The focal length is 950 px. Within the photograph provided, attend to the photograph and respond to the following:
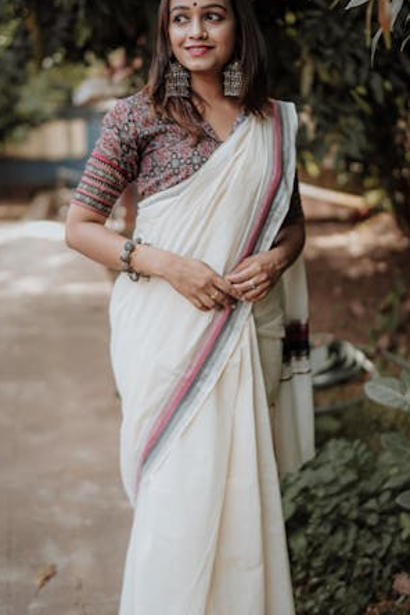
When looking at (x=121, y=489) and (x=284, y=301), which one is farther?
(x=121, y=489)

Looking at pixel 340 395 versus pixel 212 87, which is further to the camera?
pixel 340 395

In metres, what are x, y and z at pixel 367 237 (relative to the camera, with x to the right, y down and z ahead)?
(1.37, -0.59, 7.92)

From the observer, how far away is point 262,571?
2.43m

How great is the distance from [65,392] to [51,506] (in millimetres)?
1456

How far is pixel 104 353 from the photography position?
604 cm

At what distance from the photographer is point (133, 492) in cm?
258

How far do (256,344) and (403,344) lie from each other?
3.04m

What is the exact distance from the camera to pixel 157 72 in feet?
7.79

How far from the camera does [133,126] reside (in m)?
2.37

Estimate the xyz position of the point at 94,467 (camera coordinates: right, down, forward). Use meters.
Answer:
(-0.49, 0.71, 4.28)

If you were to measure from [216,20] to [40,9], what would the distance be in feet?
8.01

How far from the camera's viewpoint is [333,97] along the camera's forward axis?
4.72m

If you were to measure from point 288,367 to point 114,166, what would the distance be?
0.76 metres

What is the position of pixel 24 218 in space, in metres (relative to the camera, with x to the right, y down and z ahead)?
(-2.85, -1.41, 15.04)

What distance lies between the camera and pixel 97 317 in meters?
6.98

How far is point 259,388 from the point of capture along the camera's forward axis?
95.5 inches

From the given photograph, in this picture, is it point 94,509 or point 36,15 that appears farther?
point 36,15

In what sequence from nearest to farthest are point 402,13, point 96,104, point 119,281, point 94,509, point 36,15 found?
1. point 402,13
2. point 119,281
3. point 94,509
4. point 36,15
5. point 96,104

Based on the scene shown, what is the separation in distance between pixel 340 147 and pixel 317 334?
1.34 metres

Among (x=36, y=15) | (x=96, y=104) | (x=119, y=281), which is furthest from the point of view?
(x=96, y=104)

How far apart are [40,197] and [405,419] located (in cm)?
1381

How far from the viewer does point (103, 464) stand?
432 centimetres
